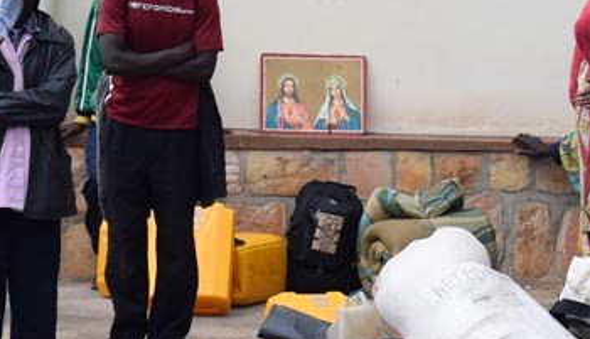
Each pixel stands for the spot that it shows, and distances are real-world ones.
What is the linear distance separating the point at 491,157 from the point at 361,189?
2.31ft

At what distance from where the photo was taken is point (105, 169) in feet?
25.0

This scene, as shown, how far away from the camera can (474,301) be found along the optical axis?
6999 mm

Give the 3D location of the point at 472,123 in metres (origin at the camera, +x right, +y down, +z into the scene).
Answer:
(0.95, -0.24, 9.83)

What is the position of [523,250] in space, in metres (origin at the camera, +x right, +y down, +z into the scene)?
(1.20, 0.42, 9.70)

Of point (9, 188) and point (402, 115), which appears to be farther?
point (402, 115)

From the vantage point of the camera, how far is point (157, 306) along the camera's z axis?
772cm

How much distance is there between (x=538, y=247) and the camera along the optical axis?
9.69 metres

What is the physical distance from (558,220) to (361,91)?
48.7 inches

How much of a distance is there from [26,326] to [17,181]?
0.59 m

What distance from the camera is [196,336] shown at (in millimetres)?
8363

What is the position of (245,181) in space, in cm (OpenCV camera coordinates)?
(-26, 6, 971)

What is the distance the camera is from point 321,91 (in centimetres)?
977

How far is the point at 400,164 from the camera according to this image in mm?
9712

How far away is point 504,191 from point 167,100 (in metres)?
2.76

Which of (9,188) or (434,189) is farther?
(434,189)

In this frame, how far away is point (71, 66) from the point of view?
6.96 meters

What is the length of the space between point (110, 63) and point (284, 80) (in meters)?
2.47

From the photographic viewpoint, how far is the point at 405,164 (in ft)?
31.9

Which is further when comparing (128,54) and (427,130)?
(427,130)

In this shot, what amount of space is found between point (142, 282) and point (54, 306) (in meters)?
0.77
